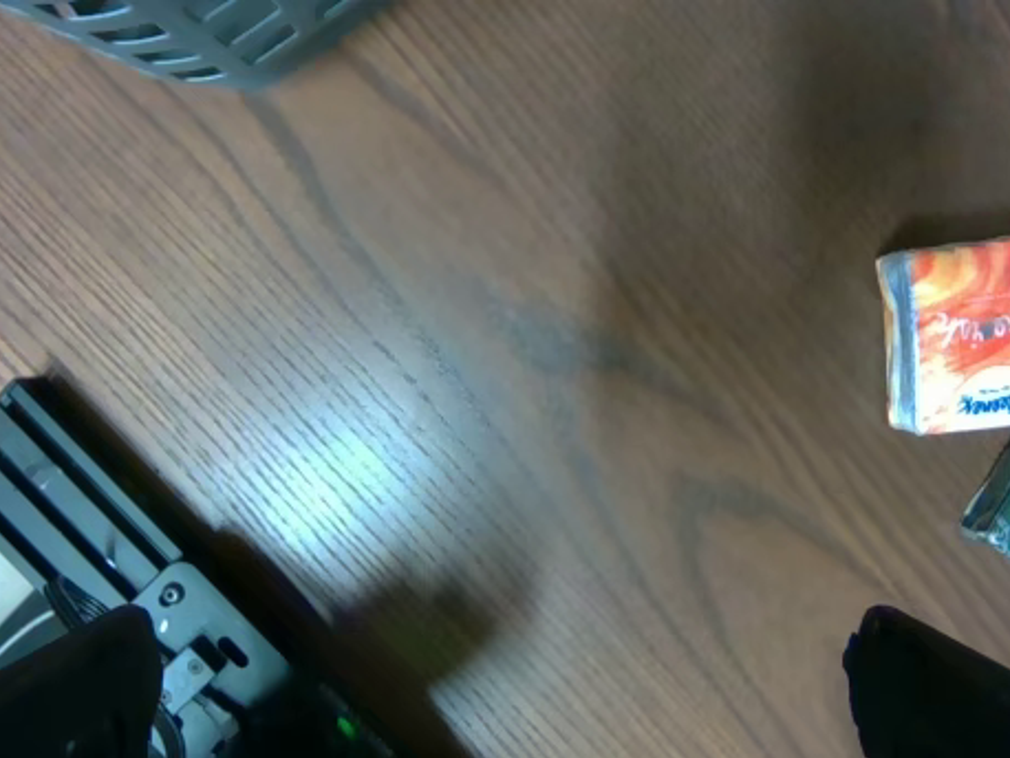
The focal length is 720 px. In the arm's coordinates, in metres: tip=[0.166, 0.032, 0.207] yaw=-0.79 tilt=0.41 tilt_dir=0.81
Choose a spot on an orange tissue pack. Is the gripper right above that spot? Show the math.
Orange tissue pack: pixel (960, 287)
Going straight down, the gripper lands at: (500, 450)
Error right in the image ≈ 0.175 m
Error up in the image ≈ 0.069 m
Image right, in the arm's axes = (cos(yaw), sin(yaw)) = (cos(-0.79), sin(-0.79)) = (0.704, -0.710)
Image up, in the arm's axes = (-sin(yaw), cos(yaw)) = (0.710, 0.704)
Move = error right · image right + error up · image up = 0.175 · (0.704, -0.710) + 0.069 · (0.710, 0.704) = (0.172, -0.076) m
Target = tip + move = (0.166, 0.032) + (0.172, -0.076) = (0.338, -0.044) m
Length of the move = √(0.172² + (-0.076)²) = 0.188 m
Lined up (within 0.02 m)? 0.188 ≥ 0.02, so no
